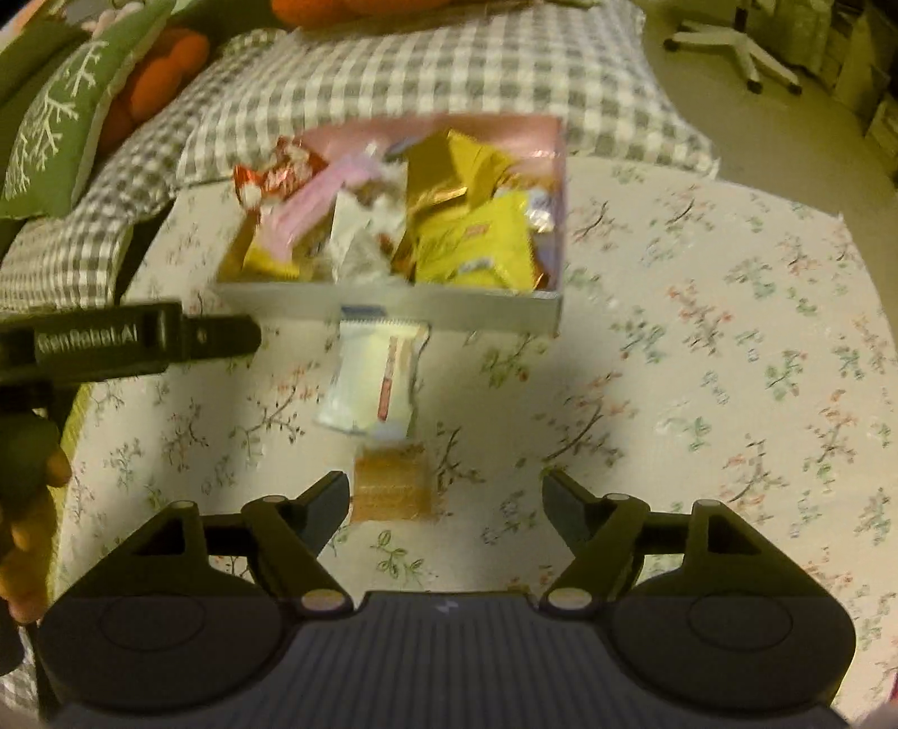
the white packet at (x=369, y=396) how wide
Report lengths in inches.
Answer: 2.0 inches
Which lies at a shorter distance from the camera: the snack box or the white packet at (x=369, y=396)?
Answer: The white packet
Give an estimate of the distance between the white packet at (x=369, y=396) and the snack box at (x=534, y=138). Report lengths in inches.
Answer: 10.5 inches
